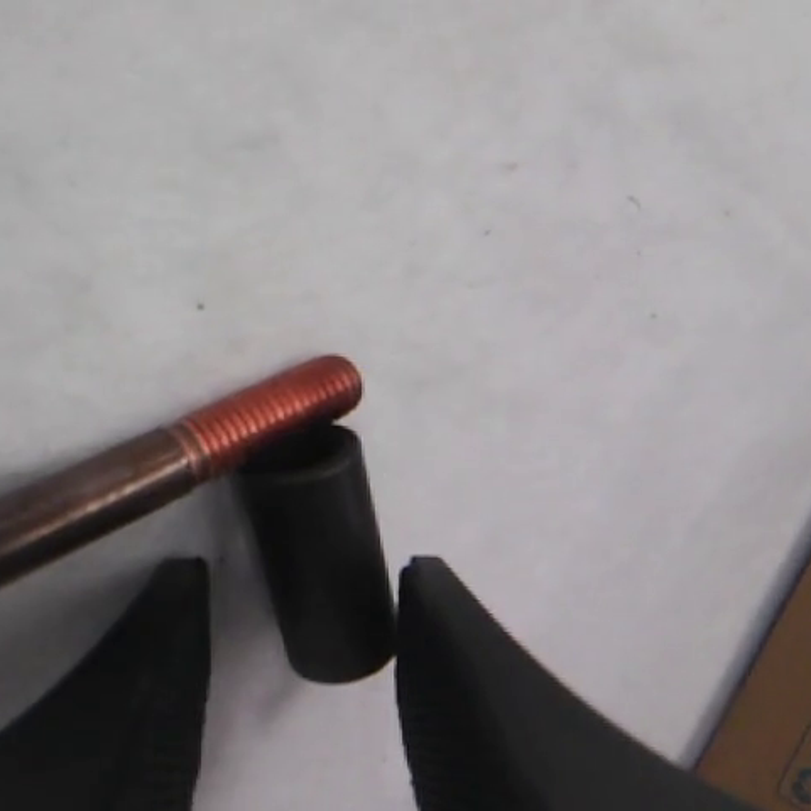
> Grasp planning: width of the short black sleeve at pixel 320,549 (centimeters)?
approx. 1.7 centimeters
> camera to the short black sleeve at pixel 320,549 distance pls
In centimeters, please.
approx. 11.5 centimeters
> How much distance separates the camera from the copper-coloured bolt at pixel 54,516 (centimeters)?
approx. 10.1 centimeters
